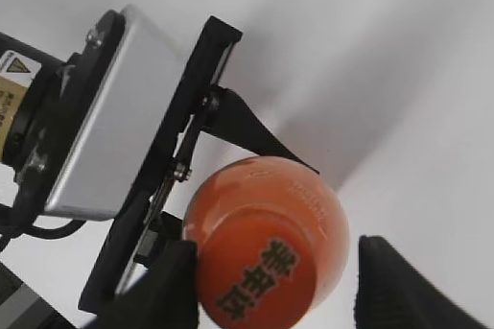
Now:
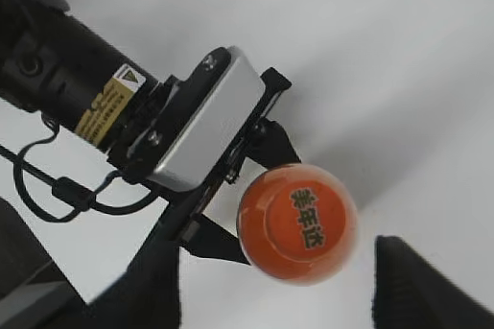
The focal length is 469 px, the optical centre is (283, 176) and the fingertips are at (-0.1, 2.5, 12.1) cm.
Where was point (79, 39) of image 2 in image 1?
out of view
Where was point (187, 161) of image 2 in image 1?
[91, 186]
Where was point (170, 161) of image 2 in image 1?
[63, 193]
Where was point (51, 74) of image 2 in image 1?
out of view
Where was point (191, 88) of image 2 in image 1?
[78, 80]
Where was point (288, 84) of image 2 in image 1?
[238, 34]
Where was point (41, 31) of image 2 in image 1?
out of view
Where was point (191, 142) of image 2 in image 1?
[88, 160]
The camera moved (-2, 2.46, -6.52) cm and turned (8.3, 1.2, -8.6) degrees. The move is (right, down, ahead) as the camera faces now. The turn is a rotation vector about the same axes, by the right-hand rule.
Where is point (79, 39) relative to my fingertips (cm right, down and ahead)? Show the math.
In image 1: out of view, so can't triangulate
Depth by eye ≈ 26.5 cm
Right of the camera = (x - centre x) · depth / focal length = (79 - 283) · 26.5 / 469 = -11.5 cm
Down from the camera = (y - centre y) · depth / focal length = (39 - 176) · 26.5 / 469 = -7.7 cm
From the fingertips = (right, down, depth) - fingertips = (-11.5, -7.7, 26.5) - (-0.1, 2.5, 12.1) = (-11.4, -10.2, 14.4) cm
If I closed now, would that point be between the fingertips? no
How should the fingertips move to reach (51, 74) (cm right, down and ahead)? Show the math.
In image 1: out of view, so can't triangulate
Depth by eye ≈ 25.8 cm
Right of the camera ≈ -12.6 cm
Down from the camera ≈ -5.6 cm
From the fingertips = (right, down, depth) - fingertips = (-12.6, -5.6, 25.8) - (-0.1, 2.5, 12.1) = (-12.5, -8.1, 13.7) cm
If I closed now, would that point be between the fingertips? no
